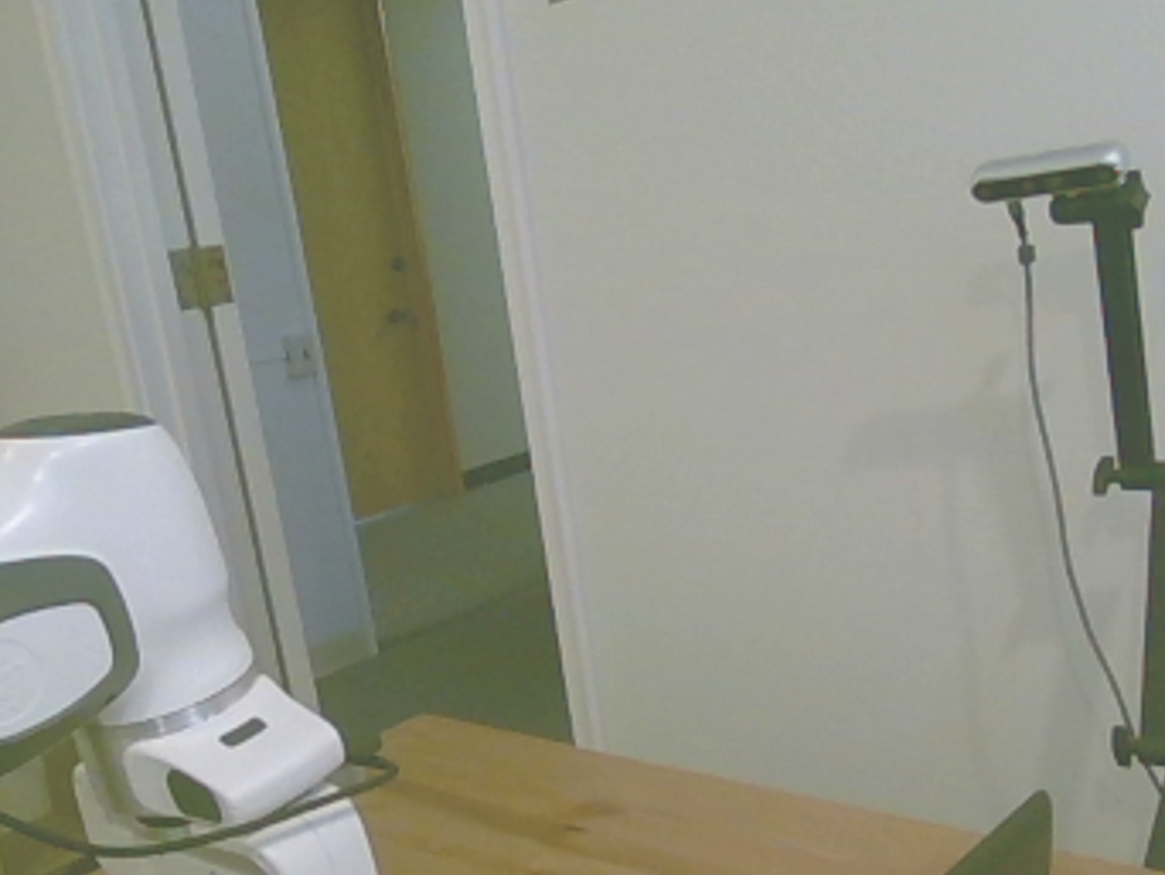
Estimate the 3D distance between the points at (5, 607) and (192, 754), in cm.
11.1
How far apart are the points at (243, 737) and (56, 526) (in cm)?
12.2
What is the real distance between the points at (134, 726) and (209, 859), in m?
0.082
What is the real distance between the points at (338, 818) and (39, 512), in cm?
18.3
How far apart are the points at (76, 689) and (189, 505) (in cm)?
9.8
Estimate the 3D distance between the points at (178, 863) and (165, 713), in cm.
10.1
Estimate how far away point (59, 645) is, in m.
0.529
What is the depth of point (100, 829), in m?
0.695
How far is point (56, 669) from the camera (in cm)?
52.9
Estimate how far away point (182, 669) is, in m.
0.592
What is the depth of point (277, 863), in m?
0.577
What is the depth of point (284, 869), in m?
0.577
